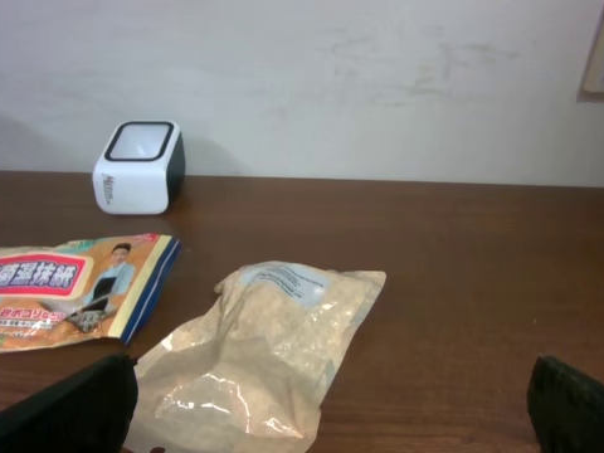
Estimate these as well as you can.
Input: Can you tell how far the point at 576,67 is from the camera?
Output: ~51.9 centimetres
Input: What's the range from the camera to the point at 456,68?
Output: ~53.7 centimetres
Input: Estimate the real-world distance between the point at 198,298 and the point at 546,146.
Output: ~53.0 centimetres
Input: Estimate depth: the point at 527,296.
Output: ~37.5 centimetres
Input: the depth at the point at 200,430?
Output: ~23.9 centimetres
Input: Is the point at 546,146 or the point at 198,298 the nearer one?
Output: the point at 198,298
Input: Would you say the point at 410,165 sits under 100 centimetres away from the camera? (Y/N)
Output: Y
